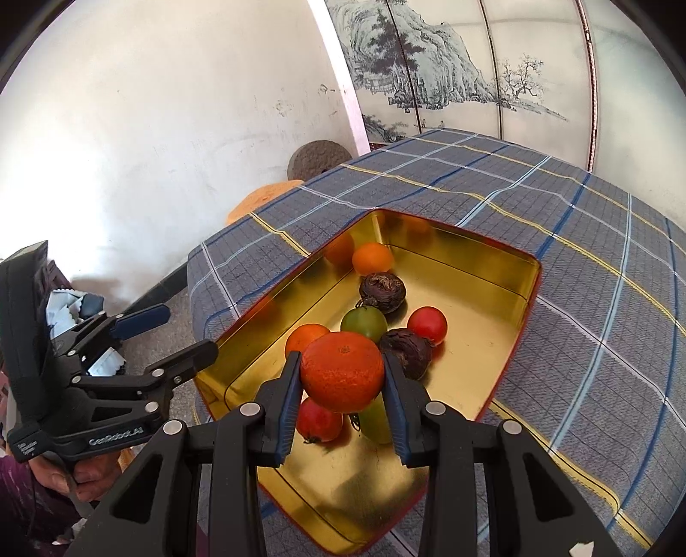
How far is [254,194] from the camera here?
1008mm

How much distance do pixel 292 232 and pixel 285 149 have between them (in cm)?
141.7

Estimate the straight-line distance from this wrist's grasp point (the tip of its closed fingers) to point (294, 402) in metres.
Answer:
0.044

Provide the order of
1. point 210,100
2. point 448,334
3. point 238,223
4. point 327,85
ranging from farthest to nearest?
point 327,85
point 210,100
point 238,223
point 448,334

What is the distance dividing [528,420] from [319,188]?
0.464m

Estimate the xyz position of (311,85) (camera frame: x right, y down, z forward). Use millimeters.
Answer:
(-188, -1313, 1300)

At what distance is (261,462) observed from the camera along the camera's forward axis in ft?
0.204

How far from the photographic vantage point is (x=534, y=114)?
598 millimetres

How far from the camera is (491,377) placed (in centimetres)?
16.2

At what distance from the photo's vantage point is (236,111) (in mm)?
1170

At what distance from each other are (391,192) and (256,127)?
136.0 centimetres

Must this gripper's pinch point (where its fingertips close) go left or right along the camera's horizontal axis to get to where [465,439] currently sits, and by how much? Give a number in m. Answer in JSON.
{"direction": "right", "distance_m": 0.033}

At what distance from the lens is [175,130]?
103.4 centimetres

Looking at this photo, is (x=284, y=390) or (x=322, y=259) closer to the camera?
(x=284, y=390)

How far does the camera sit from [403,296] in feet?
0.725

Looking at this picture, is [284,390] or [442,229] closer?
[284,390]

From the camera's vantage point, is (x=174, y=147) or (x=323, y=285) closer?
(x=323, y=285)

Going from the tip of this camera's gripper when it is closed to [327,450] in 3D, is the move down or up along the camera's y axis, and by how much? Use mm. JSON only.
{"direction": "down", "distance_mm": 73}

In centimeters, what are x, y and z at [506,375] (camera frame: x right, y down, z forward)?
(12.0, 6.2, 15.8)

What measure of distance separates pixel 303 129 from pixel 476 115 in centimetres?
106.1

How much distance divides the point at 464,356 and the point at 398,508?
0.120 meters

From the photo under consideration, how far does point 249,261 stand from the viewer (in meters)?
0.340

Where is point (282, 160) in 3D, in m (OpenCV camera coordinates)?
(-0.372, -0.830, 1.503)

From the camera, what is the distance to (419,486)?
0.126m

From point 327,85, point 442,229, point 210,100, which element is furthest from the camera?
point 327,85

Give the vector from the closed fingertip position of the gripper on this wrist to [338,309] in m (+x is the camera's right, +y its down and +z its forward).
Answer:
(-0.003, -0.020, 0.117)

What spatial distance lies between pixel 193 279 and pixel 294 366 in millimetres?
342
